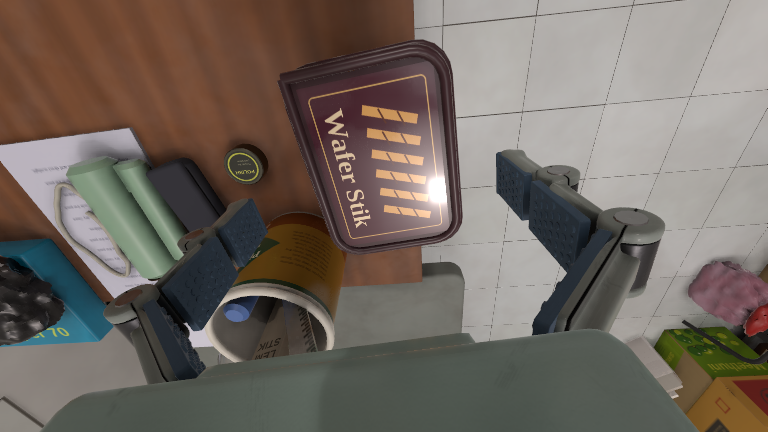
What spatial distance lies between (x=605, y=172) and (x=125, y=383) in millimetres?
2344

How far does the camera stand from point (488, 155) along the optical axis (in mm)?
1200

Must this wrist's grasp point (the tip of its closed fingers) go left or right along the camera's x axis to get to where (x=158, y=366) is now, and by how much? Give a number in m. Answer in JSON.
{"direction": "left", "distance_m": 0.053}

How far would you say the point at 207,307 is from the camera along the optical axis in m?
0.123

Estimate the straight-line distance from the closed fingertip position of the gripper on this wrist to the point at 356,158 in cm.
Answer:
7.1

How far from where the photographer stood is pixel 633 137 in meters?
1.158

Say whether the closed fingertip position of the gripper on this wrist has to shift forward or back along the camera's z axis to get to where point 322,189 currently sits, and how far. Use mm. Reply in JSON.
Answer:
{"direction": "forward", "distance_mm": 72}

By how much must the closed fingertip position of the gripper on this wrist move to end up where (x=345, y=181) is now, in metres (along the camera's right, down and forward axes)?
(-0.026, -0.016, 0.071)

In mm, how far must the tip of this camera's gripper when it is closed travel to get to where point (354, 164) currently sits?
71

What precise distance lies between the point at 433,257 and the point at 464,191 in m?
0.382

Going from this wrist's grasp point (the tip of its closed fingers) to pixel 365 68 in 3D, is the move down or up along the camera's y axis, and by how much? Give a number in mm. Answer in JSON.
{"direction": "up", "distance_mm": 87}

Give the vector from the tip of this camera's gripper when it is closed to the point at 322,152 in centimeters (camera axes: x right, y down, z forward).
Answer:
(-4.2, -3.7, 5.8)

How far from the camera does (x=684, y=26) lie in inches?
38.17

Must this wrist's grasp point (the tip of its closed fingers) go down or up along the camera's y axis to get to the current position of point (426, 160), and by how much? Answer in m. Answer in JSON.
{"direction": "up", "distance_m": 0.031}

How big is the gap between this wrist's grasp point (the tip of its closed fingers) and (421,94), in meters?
0.088

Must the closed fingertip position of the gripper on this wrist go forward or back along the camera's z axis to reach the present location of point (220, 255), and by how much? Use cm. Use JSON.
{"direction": "back", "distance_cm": 3.5}

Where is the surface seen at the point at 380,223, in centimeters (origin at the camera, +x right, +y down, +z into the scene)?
(-0.3, 0.7, 26.1)

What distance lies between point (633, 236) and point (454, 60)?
3.624 ft

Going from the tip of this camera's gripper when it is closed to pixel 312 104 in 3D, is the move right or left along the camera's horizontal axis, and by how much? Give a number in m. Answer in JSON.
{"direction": "left", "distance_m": 0.045}

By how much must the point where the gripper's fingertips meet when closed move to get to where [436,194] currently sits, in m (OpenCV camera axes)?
(0.050, -0.006, 0.076)
